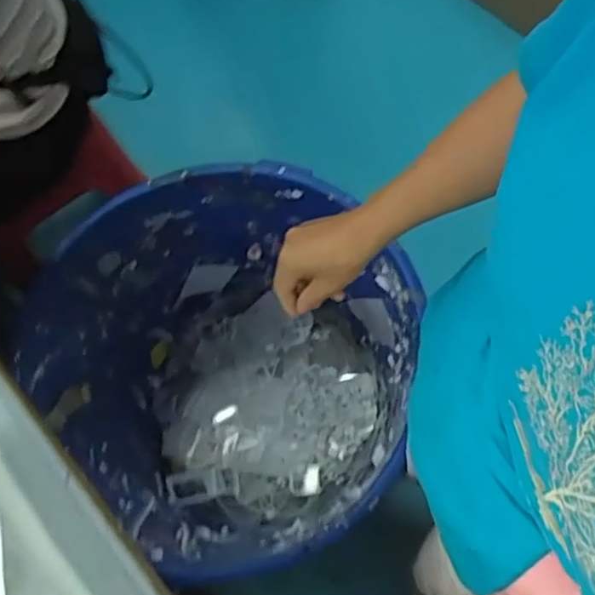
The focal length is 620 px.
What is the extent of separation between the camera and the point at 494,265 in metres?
0.331

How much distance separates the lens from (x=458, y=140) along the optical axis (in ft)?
1.548

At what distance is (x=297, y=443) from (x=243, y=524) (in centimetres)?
16.3

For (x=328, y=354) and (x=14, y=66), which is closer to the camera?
(x=14, y=66)

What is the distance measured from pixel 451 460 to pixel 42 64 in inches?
31.53

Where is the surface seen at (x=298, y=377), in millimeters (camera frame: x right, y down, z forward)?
(4, 148, 1175)

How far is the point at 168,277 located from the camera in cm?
106.4

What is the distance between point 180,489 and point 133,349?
0.253m

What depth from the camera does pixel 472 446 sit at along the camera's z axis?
1.386 ft

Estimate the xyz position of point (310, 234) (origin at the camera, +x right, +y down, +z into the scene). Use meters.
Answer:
(0.012, -0.057, 0.552)

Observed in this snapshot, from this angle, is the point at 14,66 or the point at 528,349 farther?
the point at 14,66

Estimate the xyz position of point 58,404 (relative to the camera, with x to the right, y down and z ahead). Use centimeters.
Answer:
(-32.0, 14.3, 87.8)

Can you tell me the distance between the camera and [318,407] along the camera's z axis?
1.162 m

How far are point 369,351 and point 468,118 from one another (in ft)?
2.491

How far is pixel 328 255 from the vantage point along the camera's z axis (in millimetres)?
543

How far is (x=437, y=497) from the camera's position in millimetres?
487

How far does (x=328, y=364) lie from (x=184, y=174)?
0.474 metres

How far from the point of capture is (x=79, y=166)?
3.417ft

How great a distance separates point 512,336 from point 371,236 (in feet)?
0.718

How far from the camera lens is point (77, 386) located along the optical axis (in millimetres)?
913

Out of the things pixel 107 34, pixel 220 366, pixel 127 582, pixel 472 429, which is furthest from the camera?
pixel 220 366

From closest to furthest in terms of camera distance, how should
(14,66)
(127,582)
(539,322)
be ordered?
(539,322), (127,582), (14,66)

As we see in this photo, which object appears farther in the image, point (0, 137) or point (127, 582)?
point (0, 137)
